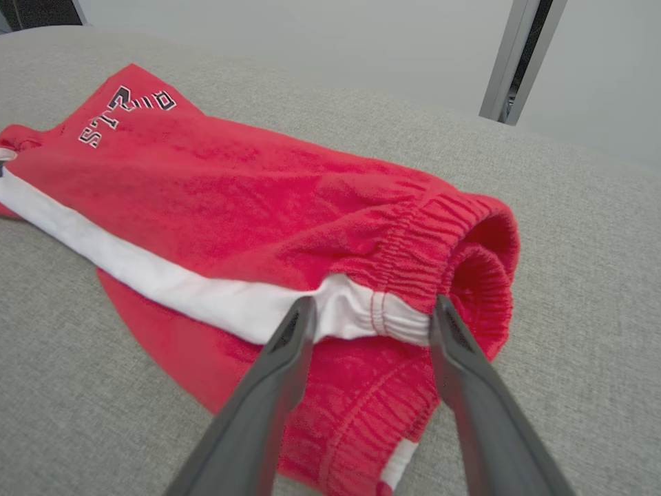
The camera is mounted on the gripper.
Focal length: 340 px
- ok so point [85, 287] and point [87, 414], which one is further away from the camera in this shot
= point [85, 287]
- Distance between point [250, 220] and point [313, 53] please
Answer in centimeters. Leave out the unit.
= 62.9
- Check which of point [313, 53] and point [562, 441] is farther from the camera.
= point [313, 53]
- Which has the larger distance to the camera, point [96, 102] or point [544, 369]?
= point [96, 102]
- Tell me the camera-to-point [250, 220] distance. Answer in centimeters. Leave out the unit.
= 14.7
